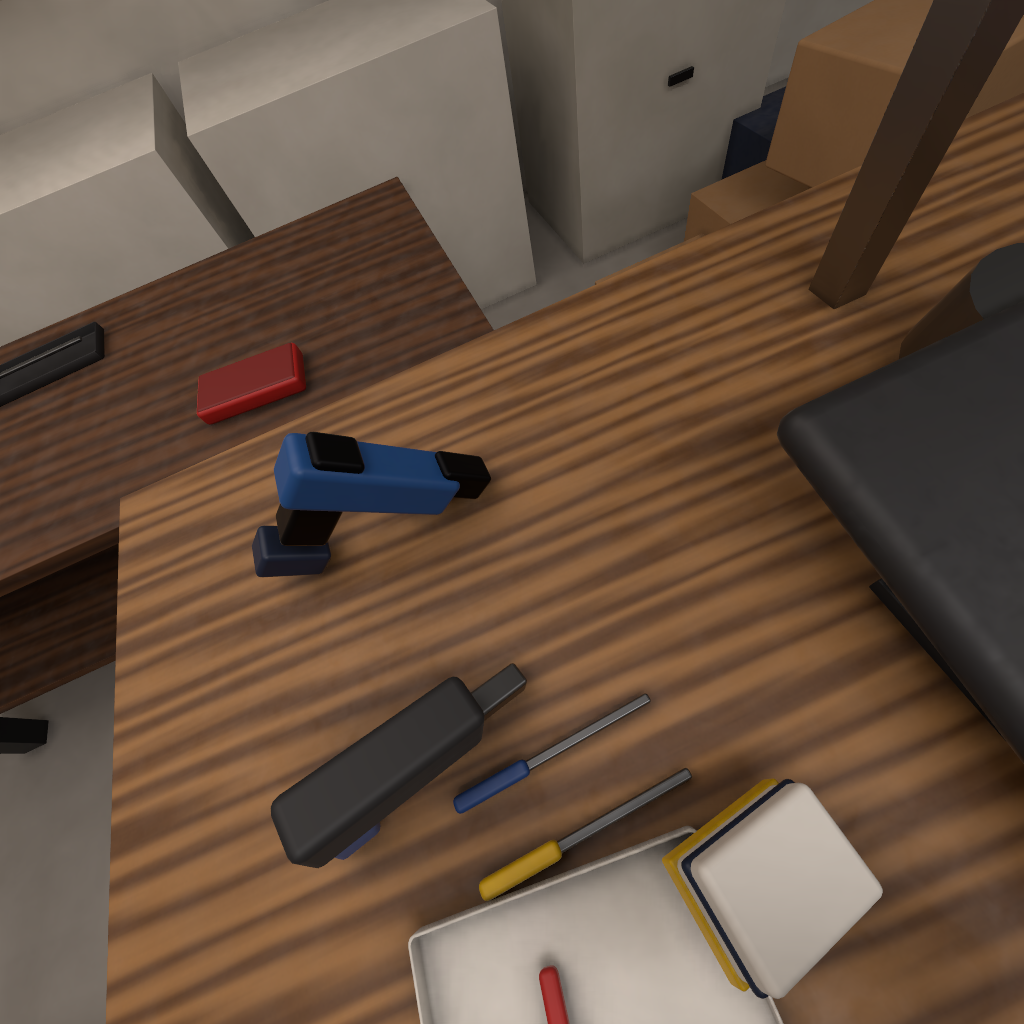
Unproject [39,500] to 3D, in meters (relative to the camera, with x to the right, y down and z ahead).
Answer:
(-0.962, -0.023, 0.952)

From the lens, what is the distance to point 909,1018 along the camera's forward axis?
0.390 meters

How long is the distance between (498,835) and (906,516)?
503 mm

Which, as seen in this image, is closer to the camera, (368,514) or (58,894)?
(368,514)

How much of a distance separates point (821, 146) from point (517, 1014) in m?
1.914

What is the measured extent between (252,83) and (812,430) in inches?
77.77

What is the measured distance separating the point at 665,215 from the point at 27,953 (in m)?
3.483

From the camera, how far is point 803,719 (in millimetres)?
500

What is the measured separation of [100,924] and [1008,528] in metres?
2.147

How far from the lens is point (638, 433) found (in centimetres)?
70.4

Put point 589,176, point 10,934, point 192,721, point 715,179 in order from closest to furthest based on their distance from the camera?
point 192,721 → point 10,934 → point 589,176 → point 715,179

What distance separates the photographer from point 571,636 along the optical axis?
0.583m

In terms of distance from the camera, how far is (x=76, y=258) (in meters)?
1.489

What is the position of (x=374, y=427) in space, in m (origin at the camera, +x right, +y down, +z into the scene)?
(-0.236, -0.145, 0.803)

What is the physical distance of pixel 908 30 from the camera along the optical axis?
1.140 metres

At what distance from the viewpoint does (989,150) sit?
85.4cm

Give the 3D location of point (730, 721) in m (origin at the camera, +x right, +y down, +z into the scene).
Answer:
(0.239, 0.229, 0.511)

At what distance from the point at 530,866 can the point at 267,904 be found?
0.296 meters

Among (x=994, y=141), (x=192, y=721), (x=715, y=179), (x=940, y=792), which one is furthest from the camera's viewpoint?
(x=715, y=179)

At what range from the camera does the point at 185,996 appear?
0.483 meters

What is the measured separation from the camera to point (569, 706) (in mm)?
546

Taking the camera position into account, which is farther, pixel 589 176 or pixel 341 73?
pixel 589 176

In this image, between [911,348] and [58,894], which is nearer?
[911,348]
